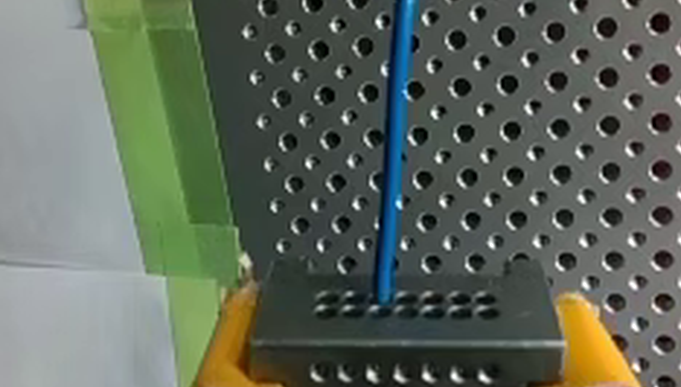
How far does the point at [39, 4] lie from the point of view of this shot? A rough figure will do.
about 16 inches
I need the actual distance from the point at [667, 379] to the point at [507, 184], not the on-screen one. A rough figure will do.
about 5 inches
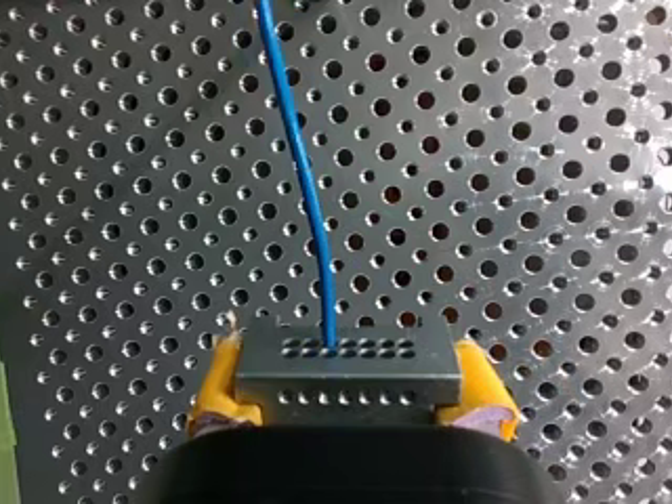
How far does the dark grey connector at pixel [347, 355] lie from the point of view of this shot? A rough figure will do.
about 5 inches
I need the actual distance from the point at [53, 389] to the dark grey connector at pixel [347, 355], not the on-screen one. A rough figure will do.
about 10 inches
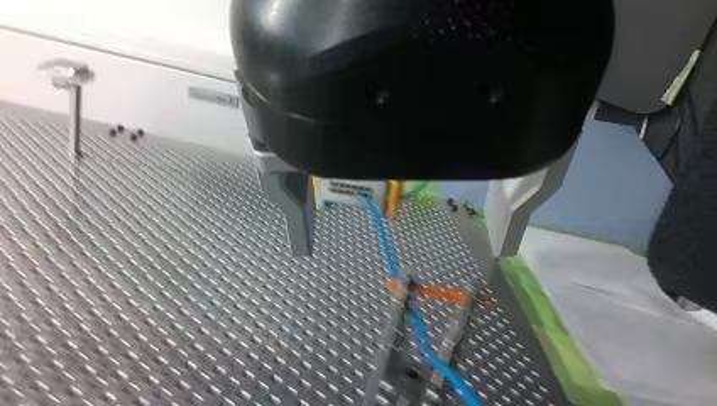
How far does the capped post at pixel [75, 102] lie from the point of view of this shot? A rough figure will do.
about 24 inches
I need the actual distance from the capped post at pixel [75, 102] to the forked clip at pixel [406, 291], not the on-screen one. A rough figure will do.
about 18 inches
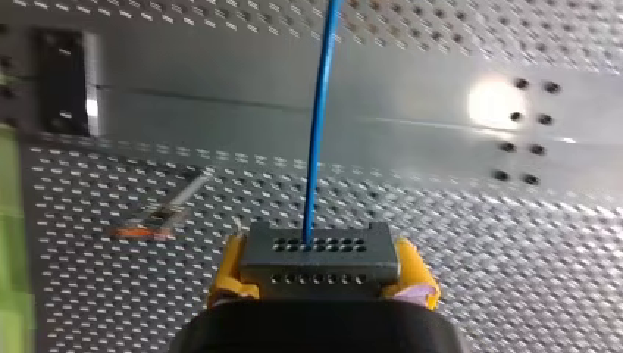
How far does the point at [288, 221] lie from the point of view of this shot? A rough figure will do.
about 19 inches
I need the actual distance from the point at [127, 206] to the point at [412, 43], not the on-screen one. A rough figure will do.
about 13 inches
